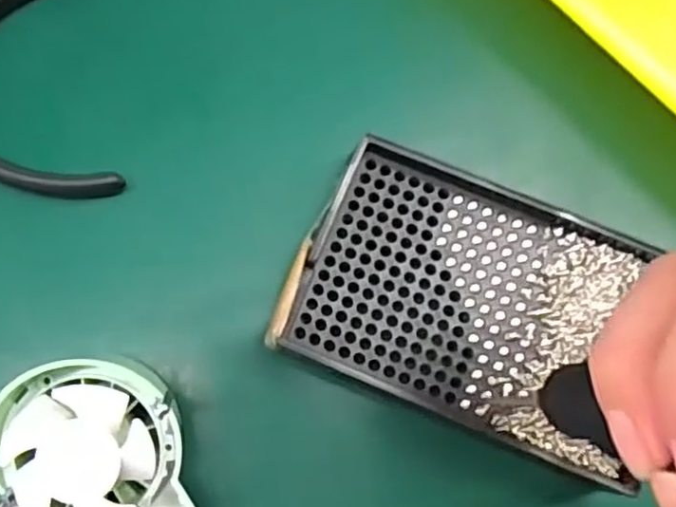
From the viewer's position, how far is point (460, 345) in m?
0.257

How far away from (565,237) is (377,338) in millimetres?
82

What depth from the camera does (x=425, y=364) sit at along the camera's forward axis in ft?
0.833

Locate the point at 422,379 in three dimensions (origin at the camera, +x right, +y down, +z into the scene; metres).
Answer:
(0.030, 0.048, 0.252)

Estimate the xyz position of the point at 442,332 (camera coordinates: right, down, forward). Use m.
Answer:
(0.038, 0.031, 0.257)

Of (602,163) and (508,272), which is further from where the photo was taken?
(602,163)

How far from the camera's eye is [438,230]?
0.266 meters

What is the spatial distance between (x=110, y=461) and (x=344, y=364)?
0.095 m

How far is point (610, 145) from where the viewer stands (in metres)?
0.301

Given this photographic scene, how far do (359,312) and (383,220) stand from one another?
0.038 metres

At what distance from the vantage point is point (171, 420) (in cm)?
21.7

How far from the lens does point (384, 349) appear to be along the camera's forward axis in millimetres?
252

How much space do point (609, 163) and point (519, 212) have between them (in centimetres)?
5.6

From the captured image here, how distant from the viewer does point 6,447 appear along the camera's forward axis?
0.186 metres

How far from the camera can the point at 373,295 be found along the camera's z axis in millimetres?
257

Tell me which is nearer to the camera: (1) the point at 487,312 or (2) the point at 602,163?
(1) the point at 487,312

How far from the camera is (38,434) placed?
191 millimetres

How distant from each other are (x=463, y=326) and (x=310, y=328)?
5.8cm

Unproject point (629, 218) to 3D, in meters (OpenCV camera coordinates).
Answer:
(0.119, -0.013, 0.304)
